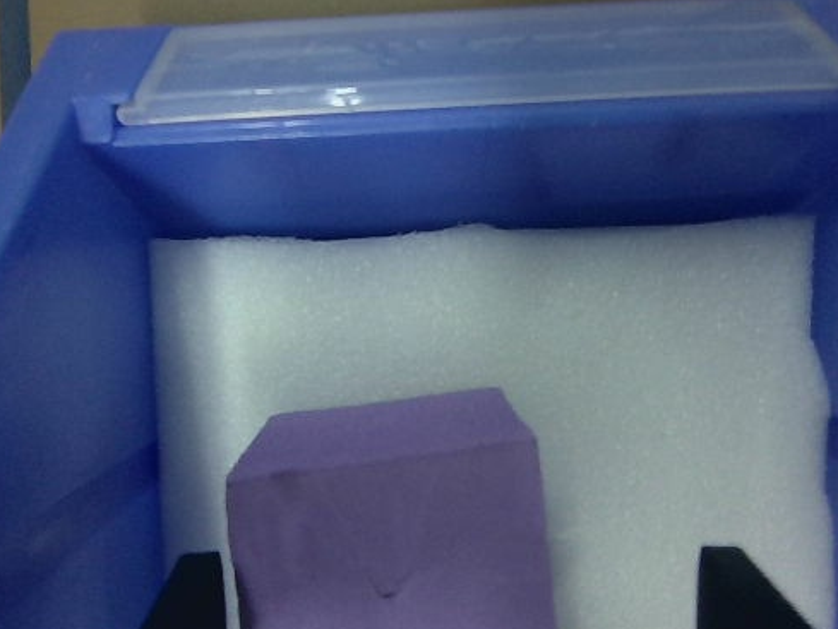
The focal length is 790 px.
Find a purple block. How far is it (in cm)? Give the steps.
Position in the image: (389, 561)
Opposite edges: (234, 574), (548, 539)
Size in pixels = √((548 − 234)² + (574 − 539)²) = 316 px
Real size ≈ 5.8 cm
Depth = focal length × real size / size in pixels = 790 × 5.8 / 316 = 14.5 cm
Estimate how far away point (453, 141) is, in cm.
17.3
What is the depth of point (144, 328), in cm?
20.1
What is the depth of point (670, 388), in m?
0.202
